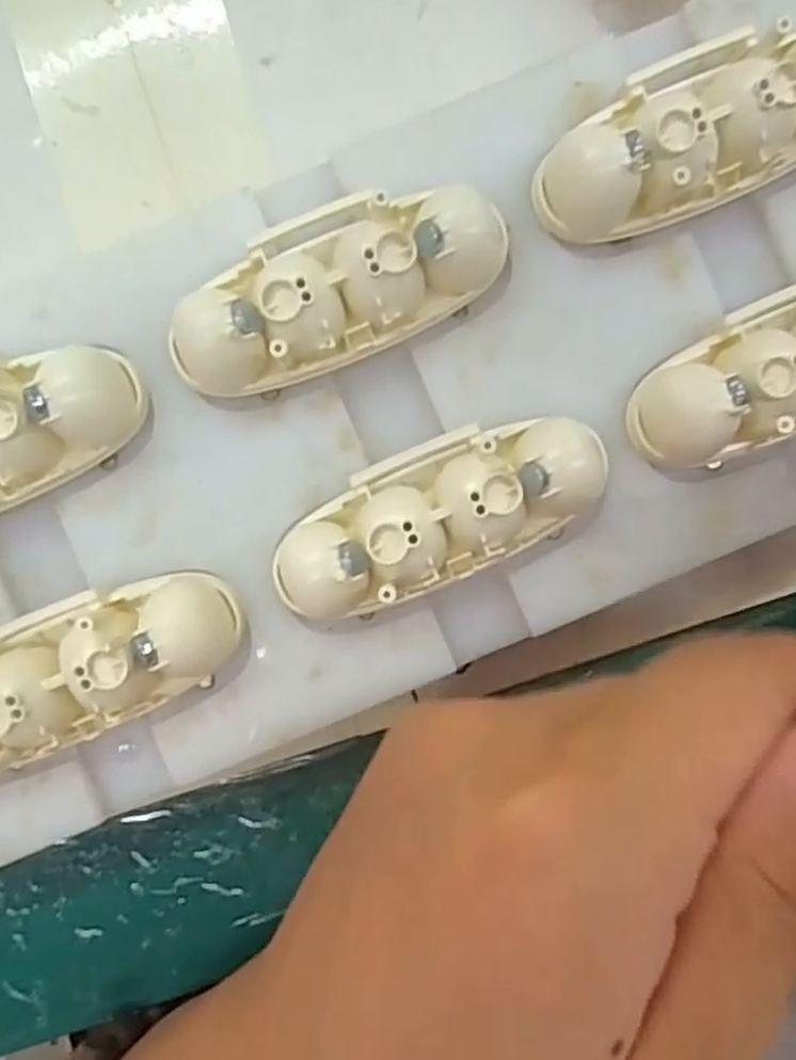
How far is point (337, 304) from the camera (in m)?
0.132
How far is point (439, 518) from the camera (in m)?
0.135
